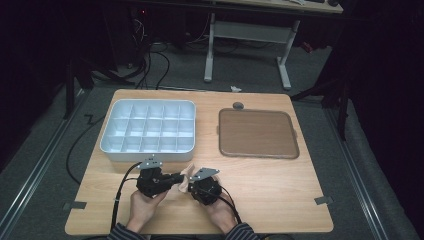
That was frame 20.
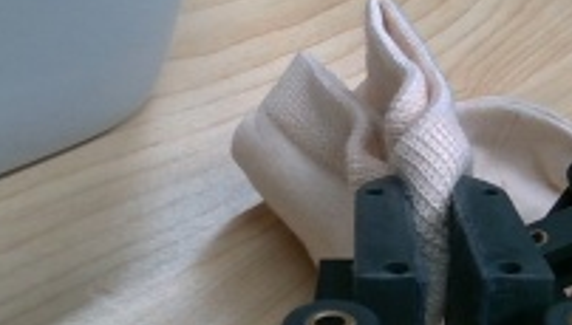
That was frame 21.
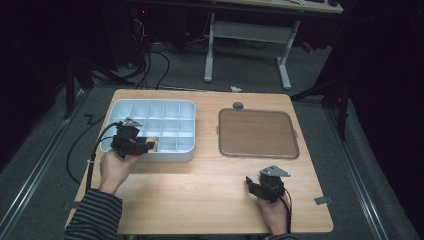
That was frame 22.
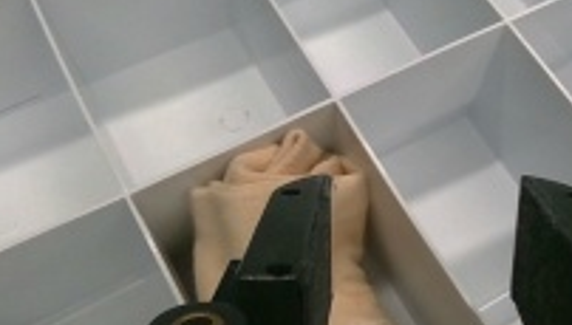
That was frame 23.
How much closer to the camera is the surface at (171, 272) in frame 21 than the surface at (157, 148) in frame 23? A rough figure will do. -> 7 cm
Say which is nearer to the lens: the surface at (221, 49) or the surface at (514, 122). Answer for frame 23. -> The surface at (514, 122)
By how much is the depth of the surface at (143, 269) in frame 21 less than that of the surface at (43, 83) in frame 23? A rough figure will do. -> 7 cm
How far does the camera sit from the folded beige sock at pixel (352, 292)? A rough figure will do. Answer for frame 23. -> 18 cm
